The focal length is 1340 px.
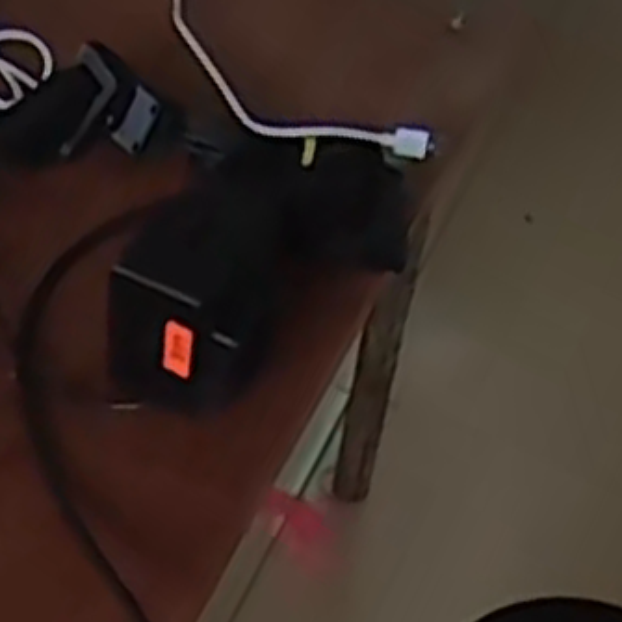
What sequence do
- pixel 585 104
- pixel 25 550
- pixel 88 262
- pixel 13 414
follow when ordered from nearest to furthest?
pixel 25 550
pixel 13 414
pixel 88 262
pixel 585 104

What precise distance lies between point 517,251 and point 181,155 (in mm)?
534

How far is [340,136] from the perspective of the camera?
70.3 cm

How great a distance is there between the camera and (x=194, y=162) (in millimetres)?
696

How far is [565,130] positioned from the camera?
108.5 cm

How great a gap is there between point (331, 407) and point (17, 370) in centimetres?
61.9

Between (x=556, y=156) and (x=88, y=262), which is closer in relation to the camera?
(x=88, y=262)

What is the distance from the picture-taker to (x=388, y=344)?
3.445 feet

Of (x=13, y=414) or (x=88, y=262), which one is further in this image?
(x=88, y=262)

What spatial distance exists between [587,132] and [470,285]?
0.601 feet

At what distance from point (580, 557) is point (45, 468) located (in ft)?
2.86

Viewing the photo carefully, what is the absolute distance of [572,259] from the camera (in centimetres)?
118.4

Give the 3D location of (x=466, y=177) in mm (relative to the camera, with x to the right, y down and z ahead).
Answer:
(126, -108, 1119)

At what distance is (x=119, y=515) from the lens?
547 mm

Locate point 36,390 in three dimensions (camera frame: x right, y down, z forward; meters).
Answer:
(-0.121, 0.035, 0.587)

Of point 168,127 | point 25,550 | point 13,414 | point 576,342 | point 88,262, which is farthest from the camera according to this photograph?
point 576,342

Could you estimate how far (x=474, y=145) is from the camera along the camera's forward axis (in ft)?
3.59

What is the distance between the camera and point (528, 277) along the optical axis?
1192 mm

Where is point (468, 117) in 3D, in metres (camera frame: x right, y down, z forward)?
(0.123, -0.150, 1.081)

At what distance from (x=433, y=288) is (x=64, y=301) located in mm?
621

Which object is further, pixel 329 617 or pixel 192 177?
pixel 329 617

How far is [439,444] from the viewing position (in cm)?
128.4

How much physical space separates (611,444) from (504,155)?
1.150 feet
